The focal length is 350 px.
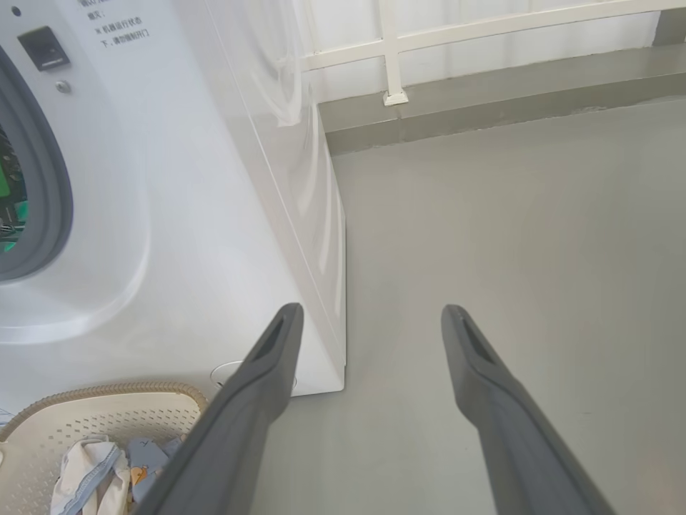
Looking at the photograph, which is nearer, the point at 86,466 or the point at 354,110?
the point at 86,466

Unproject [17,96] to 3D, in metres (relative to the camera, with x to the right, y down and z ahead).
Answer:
(-0.218, -0.108, 0.246)

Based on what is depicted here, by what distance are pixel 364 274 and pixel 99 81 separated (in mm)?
504

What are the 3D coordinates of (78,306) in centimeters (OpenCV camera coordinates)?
(-28.1, 5.2, 38.0)

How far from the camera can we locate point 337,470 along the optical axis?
1.388 feet

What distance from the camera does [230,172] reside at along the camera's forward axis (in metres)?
0.261

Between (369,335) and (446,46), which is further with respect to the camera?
(446,46)

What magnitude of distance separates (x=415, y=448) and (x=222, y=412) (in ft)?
1.388

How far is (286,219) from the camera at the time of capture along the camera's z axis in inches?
13.29

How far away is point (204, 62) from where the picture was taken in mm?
222

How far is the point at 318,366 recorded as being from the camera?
16.88 inches

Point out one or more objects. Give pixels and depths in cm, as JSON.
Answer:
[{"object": "white railing", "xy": [391, 49], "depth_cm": 101.6}, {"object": "raised grey ledge", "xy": [547, 86], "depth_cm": 97.6}, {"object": "machine", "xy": [204, 179], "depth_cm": 26.4}, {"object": "basket", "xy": [83, 415], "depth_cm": 44.9}]

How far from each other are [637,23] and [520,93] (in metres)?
0.439

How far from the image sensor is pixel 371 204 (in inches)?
34.02

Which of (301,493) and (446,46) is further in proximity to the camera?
(446,46)

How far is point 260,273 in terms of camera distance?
324 mm

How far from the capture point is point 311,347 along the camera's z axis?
40.1 cm

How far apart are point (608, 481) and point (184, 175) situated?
509mm
